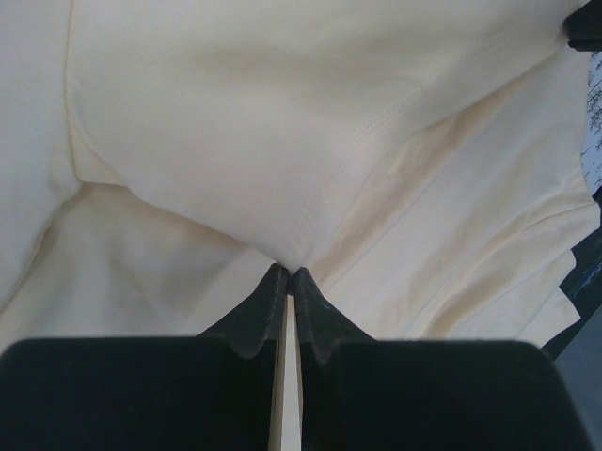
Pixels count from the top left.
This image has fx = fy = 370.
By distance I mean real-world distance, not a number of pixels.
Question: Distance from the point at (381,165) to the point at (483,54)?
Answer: 6.5 centimetres

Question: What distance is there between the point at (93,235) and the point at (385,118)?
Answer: 13.5 centimetres

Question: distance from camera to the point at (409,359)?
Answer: 3.3 centimetres

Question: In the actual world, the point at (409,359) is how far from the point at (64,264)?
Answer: 15.3 centimetres

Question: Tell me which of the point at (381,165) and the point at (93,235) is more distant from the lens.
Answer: the point at (381,165)

